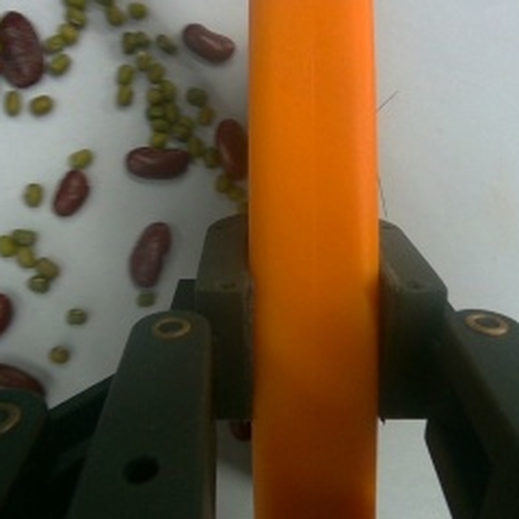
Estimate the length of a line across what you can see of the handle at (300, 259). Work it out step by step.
Actual span ≈ 1.9 cm
Edges: (251, 259), (379, 259)
Span in pixels = 379 - 251 = 128 px
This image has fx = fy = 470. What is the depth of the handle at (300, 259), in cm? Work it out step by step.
Depth = focal length × actual span / span in pixels = 470 × 1.9 / 128 = 7.0 cm
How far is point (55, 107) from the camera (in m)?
0.11
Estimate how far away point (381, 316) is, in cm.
7.1
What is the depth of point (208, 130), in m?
0.13
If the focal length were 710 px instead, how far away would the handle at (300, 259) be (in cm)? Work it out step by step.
Depth = focal length × actual span / span in pixels = 710 × 1.9 / 128 = 10.5 cm
